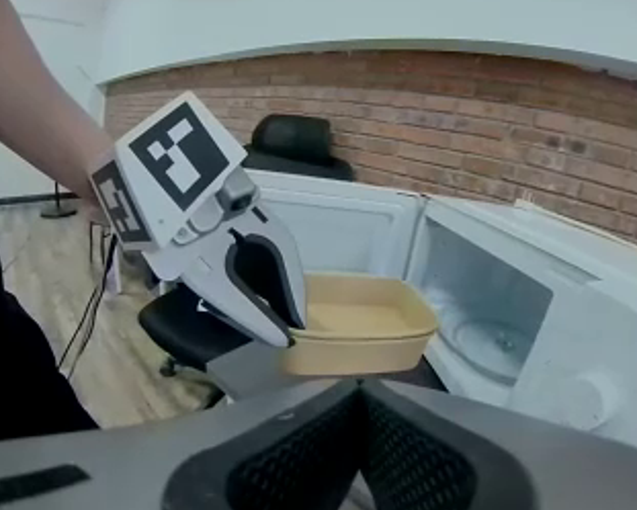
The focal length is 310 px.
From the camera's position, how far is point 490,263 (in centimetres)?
54.4

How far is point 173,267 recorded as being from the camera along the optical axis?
207 mm

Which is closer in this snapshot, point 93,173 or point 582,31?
point 93,173

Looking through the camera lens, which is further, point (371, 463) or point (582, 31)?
point (582, 31)

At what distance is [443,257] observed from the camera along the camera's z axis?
52.7 cm

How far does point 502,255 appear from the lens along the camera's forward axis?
304 mm

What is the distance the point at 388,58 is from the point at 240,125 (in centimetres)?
85.9

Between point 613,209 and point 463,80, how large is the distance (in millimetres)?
591

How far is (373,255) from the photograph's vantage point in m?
0.525

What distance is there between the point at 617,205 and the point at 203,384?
1.624m

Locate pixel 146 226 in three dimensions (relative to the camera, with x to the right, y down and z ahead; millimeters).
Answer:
(-100, -15, 172)

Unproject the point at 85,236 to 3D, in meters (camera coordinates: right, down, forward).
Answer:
(-2.084, -0.130, 2.504)

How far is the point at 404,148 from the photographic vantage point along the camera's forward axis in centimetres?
98.7

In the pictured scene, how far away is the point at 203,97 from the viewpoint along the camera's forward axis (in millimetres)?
1711

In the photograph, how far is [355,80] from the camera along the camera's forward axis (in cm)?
105.3

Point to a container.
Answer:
(359, 328)

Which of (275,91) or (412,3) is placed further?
(275,91)

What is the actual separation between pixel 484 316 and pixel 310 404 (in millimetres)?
539
